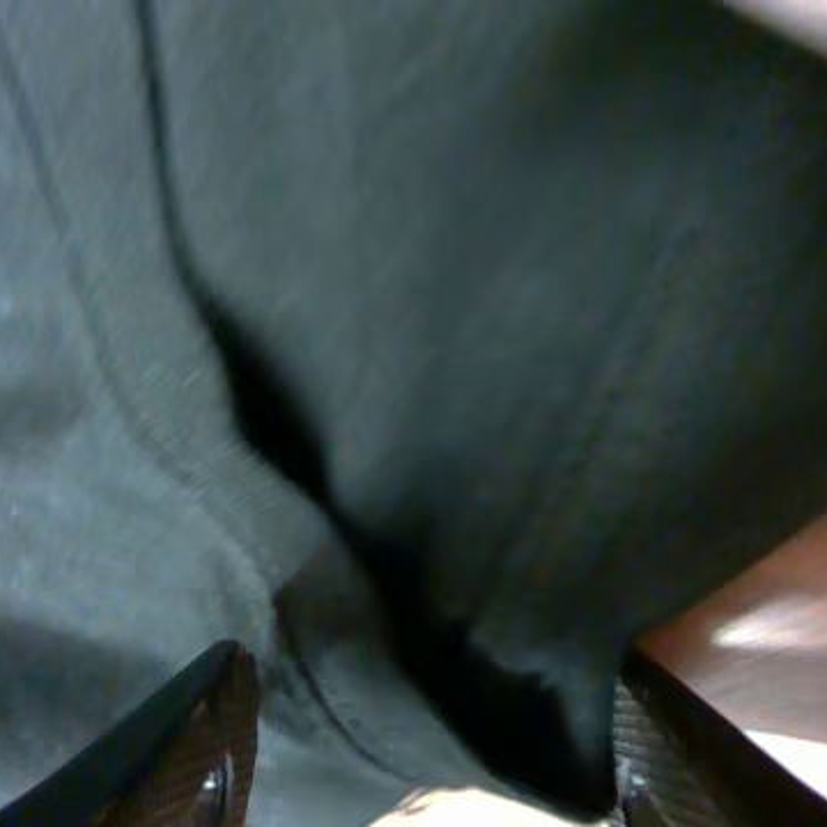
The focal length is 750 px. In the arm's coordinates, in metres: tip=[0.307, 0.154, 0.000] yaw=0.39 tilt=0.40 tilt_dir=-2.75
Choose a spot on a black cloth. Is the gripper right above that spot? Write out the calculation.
Black cloth: pixel (341, 331)
Going straight down, the gripper lands at: (445, 642)
Gap right in the picture ≈ -0.015 m
Gap up in the picture ≈ 0.042 m
Picture right, in the arm's axes = (cos(yaw), sin(yaw)) = (cos(0.39), sin(0.39)) = (0.925, 0.380)
Picture up, in the arm's axes = (-sin(yaw), cos(yaw)) = (-0.380, 0.925)
Move = gap right × picture right + gap up × picture up = -0.015 × (0.925, 0.380) + 0.042 × (-0.380, 0.925) = (-0.030, 0.033) m
Target = tip + move = (0.307, 0.154) + (-0.030, 0.033) = (0.277, 0.187) m
Length of the move = √((-0.030)² + 0.033²) = 0.045 m
Lined up (within 0.02 m)? 0.045 ≥ 0.02, so no
